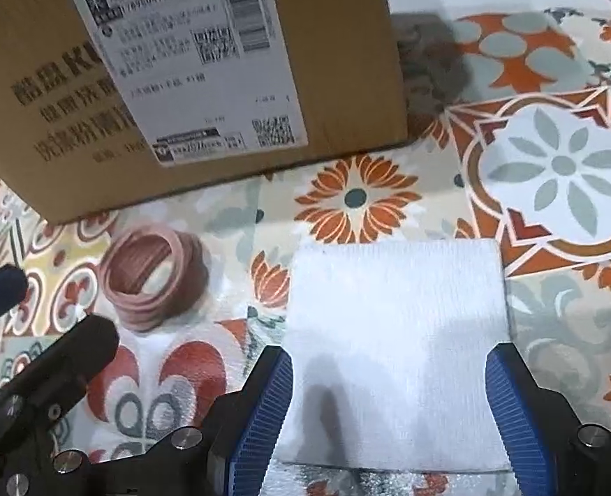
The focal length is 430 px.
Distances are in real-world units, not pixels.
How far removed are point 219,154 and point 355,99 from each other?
2.64 inches

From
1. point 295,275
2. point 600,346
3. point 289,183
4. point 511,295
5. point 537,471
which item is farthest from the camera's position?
point 289,183

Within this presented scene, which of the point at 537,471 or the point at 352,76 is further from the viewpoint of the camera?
the point at 352,76

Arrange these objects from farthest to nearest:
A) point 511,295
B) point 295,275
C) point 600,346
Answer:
1. point 295,275
2. point 511,295
3. point 600,346

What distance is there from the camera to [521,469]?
0.077 m

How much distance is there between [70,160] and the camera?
19.2 cm

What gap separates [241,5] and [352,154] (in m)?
0.088

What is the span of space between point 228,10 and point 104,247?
0.145m

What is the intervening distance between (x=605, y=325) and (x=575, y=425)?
0.205ft

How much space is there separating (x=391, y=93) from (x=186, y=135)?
90 millimetres

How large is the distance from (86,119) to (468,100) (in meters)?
0.181

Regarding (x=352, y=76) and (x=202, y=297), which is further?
(x=202, y=297)

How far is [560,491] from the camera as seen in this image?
0.191 ft

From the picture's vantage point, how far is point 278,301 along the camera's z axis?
16.4 cm

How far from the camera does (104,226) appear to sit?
22.8 cm

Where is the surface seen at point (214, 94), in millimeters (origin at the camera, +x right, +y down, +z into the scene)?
(-38, -60, 162)

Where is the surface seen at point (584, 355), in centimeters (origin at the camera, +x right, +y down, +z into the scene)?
(8.8, 3.6, 11.4)

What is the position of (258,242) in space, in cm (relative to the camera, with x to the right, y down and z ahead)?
(-2.0, -0.2, 18.3)

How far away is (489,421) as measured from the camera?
113 mm

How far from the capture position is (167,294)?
166mm

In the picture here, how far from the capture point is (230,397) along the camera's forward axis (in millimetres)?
98

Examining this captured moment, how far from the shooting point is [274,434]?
103 mm

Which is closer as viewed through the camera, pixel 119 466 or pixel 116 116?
pixel 119 466
